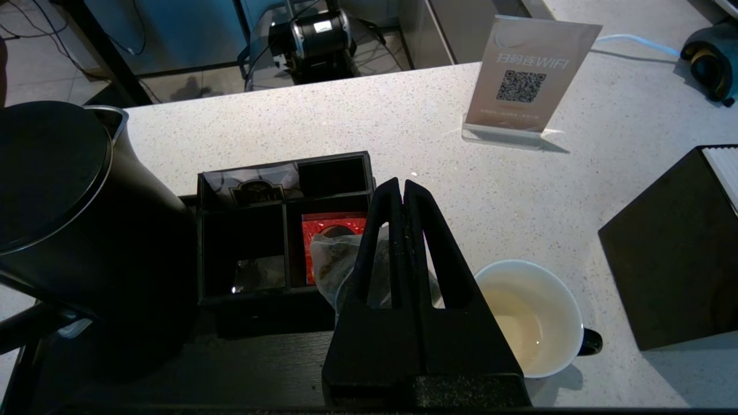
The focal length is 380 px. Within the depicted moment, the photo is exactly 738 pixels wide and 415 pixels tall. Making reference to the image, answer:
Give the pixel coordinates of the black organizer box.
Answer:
(285, 230)

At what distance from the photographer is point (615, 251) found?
388 millimetres

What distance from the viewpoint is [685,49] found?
0.501 m

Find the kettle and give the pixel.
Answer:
(63,212)

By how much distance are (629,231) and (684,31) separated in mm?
415

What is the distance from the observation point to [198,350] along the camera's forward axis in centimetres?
37.3

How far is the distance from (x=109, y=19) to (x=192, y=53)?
30.7 centimetres

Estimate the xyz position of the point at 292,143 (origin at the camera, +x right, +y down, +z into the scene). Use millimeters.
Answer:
(-104, -90, 489)

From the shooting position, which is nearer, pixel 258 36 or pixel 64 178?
pixel 64 178

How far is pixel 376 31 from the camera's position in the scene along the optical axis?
4.820ft

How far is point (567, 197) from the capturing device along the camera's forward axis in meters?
0.440

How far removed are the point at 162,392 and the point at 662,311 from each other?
0.467 metres

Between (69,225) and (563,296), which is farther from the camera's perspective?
(563,296)

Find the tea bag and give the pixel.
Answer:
[339, 262]

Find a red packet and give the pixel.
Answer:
(328, 227)

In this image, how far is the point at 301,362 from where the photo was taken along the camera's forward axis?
1.195 feet

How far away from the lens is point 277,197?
374 mm

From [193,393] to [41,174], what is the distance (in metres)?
0.232

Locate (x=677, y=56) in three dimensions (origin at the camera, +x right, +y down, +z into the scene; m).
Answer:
(0.441, -0.225, 0.539)

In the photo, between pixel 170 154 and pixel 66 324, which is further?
pixel 170 154

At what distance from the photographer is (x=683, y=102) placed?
1.643 ft
